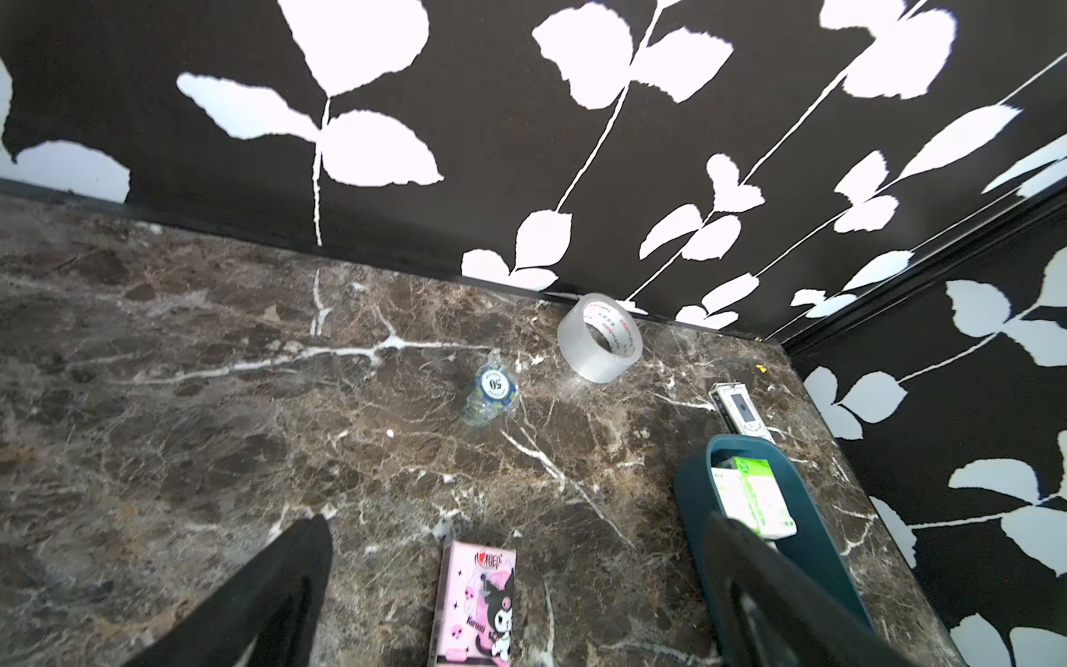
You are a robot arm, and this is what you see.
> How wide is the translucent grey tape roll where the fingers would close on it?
about 9.2 centimeters
